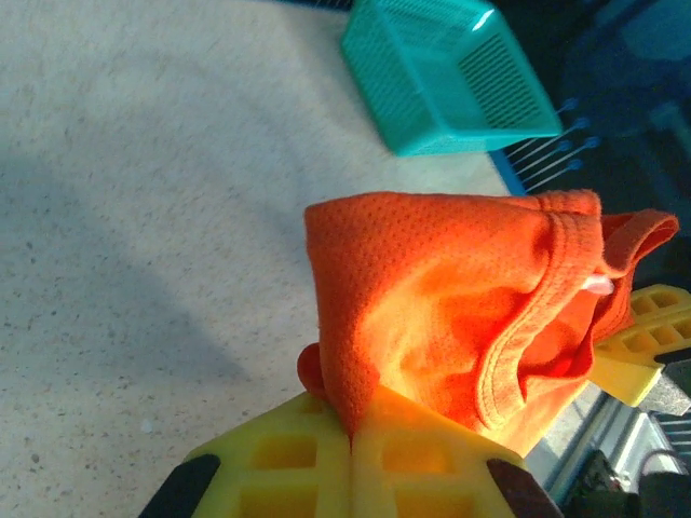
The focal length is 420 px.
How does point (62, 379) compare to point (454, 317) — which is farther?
point (62, 379)

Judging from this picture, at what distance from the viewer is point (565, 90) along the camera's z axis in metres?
0.697

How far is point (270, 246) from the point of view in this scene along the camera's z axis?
409 millimetres

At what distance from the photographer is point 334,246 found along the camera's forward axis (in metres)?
0.070

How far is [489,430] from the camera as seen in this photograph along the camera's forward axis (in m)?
0.122

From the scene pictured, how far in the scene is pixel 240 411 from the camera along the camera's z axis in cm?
33.5

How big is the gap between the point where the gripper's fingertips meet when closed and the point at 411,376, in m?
0.016

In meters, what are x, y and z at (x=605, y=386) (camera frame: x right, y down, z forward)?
(0.135, 0.067, 0.217)

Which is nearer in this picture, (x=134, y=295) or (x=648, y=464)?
(x=134, y=295)

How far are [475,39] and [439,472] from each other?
0.834m

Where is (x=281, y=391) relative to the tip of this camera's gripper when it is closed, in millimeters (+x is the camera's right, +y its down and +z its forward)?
(-56, 80, 268)

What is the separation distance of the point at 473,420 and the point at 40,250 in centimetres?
31.6

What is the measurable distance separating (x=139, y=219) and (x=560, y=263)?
0.339m

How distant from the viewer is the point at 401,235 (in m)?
0.071

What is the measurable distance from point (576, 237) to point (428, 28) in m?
0.702

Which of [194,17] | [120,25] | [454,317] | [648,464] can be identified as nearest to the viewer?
[454,317]

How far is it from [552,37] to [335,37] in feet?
1.224

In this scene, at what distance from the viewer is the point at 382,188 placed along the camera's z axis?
53.9 centimetres

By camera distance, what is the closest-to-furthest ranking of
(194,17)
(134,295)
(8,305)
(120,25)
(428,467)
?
(428,467)
(8,305)
(134,295)
(120,25)
(194,17)

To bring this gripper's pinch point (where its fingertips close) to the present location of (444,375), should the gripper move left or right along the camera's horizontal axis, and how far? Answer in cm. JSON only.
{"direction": "right", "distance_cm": 2.3}

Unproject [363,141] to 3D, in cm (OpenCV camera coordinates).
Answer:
(2.3, -15.3, 55.2)

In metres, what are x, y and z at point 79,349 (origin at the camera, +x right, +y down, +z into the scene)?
(-0.185, 0.063, 0.289)

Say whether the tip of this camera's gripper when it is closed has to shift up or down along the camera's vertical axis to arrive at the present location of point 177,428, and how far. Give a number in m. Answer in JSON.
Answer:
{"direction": "down", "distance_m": 0.091}

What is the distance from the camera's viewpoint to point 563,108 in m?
0.706

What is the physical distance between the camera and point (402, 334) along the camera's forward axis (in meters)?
0.084

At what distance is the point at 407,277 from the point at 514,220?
0.027m

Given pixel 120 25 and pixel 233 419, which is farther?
pixel 120 25
